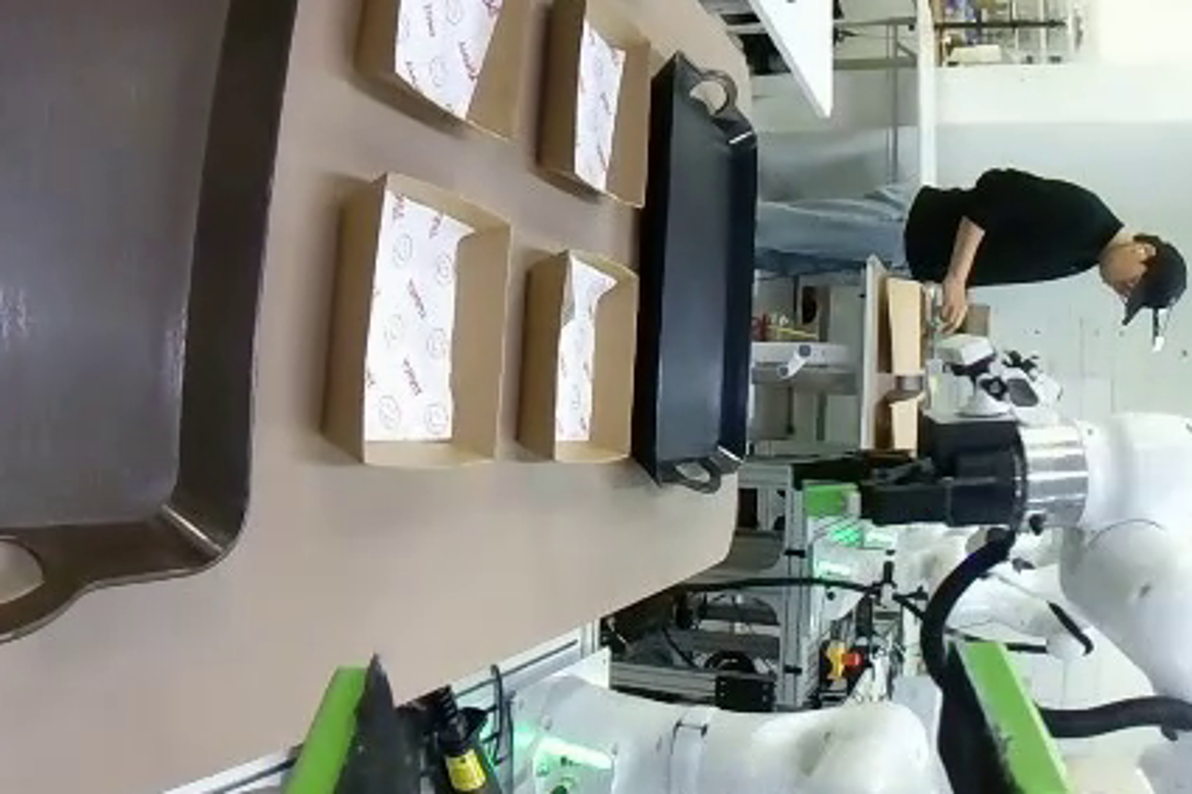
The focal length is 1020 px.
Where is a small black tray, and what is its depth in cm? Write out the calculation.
Position in the image: (702, 326)
Edges: (688, 486), (703, 71)
Size in the image = sqrt((703 - 688)^2 + (486 - 71)^2) = 415 px
Physical size ≈ 41.0 cm
Depth = focal length * physical size / size in the image = 1020 * 41.0 / 415 = 100.8 cm
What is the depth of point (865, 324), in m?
2.385
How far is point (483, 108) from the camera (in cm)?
61.0
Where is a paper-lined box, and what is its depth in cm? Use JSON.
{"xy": [567, 293], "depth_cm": 67.1}
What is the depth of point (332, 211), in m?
0.478
